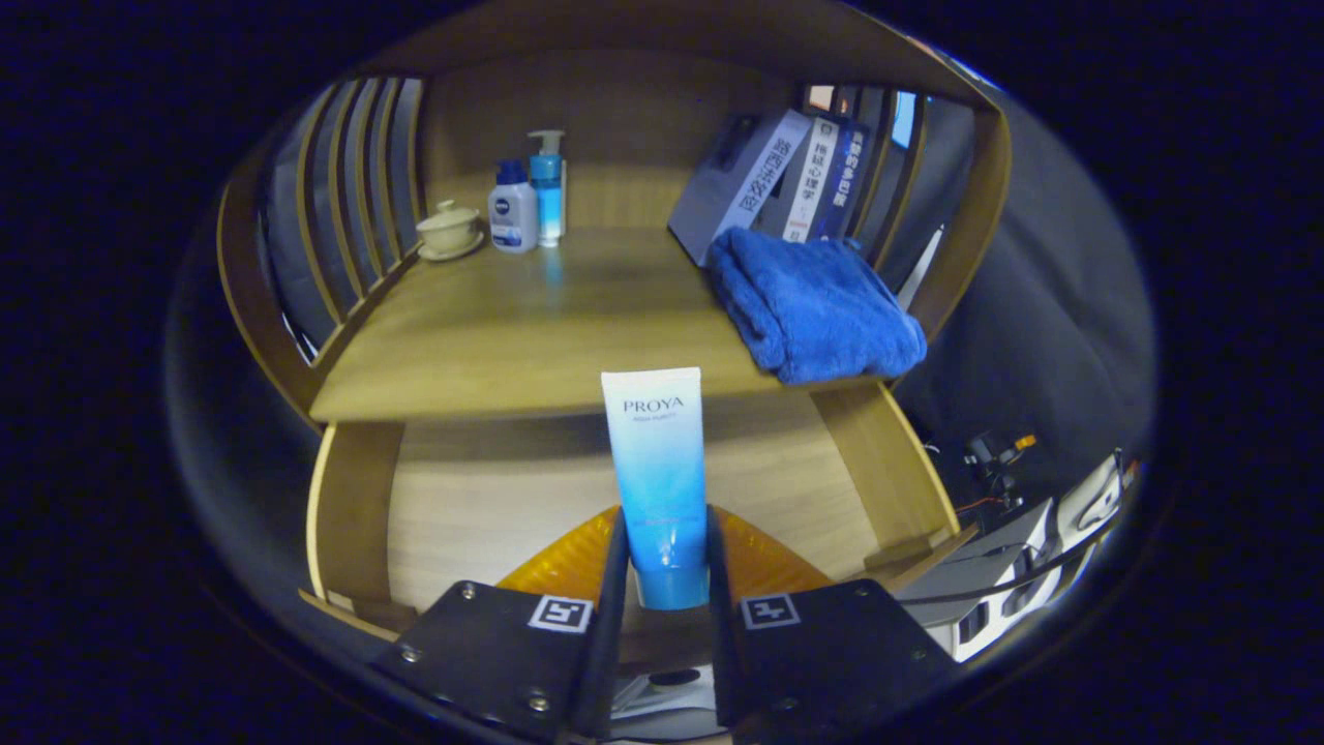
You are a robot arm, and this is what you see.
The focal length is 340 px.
| farther target (the open drawer, the upright white-and-blue tube) | the open drawer |
| width (the upright white-and-blue tube) | 3 centimetres |
| nearest pick (the lidded cup, the folded blue towel) | the folded blue towel |
| Distance (the lidded cup seen at column 449, row 228, the open drawer seen at column 485, row 498) | 34 centimetres |
